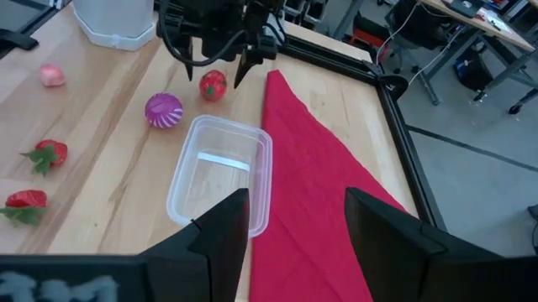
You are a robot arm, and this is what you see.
Input: Measure the width of the red fruit seen at x=213, y=84 from the image.
Output: approx. 1.8 inches
Input: Estimate how far from the lens the strawberry seen at x=47, y=155 is.
Output: approx. 12.3 inches
Input: distance camera the red fruit seen at x=213, y=84
Output: approx. 18.3 inches
Input: The red fruit seen at x=213, y=84 to the strawberry seen at x=47, y=155, how far?
Output: approx. 10.0 inches
